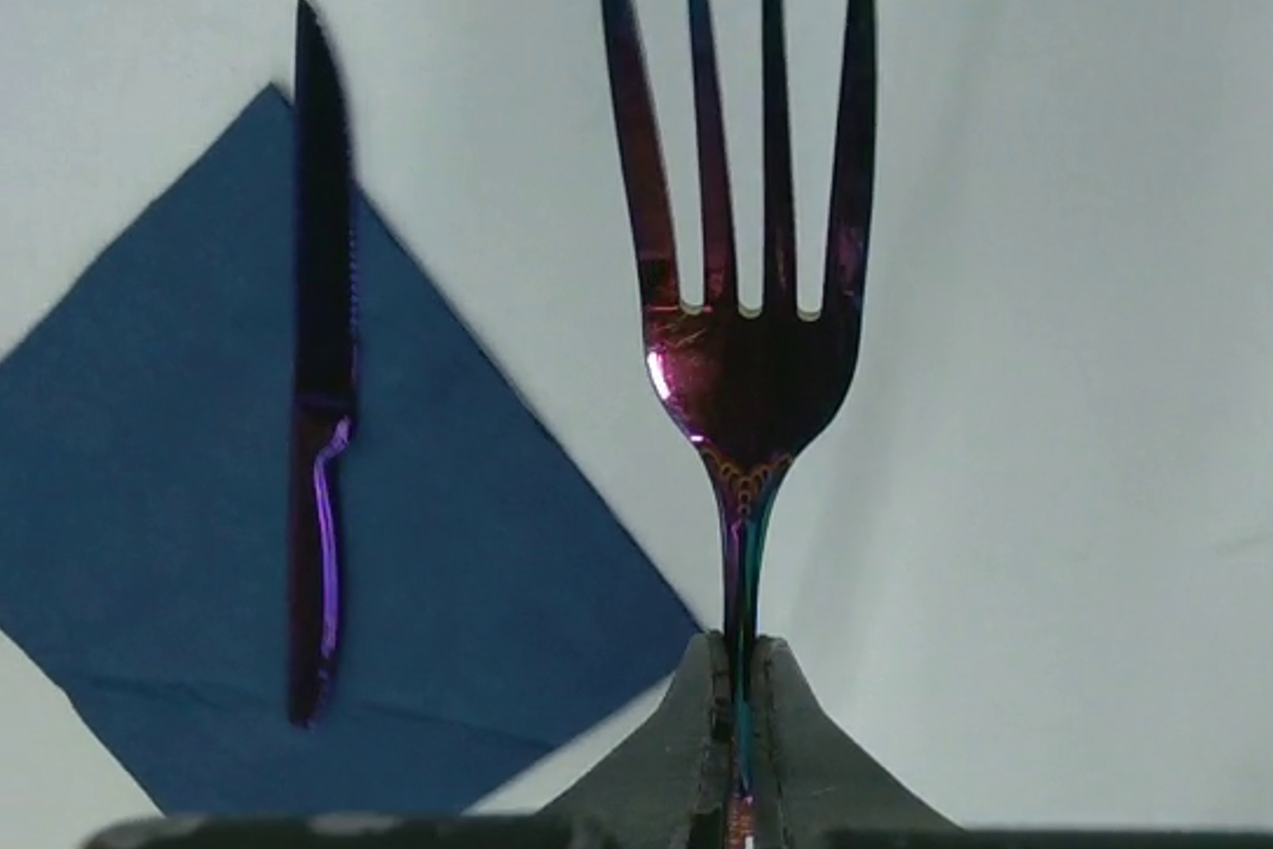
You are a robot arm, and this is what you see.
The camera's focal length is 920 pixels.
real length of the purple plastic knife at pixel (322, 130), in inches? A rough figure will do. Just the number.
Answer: 8
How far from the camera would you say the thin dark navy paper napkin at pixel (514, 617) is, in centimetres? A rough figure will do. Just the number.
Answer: 29
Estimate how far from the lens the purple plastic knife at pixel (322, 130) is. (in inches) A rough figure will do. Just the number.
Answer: 10
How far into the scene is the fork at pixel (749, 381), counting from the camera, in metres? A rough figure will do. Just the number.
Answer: 0.12
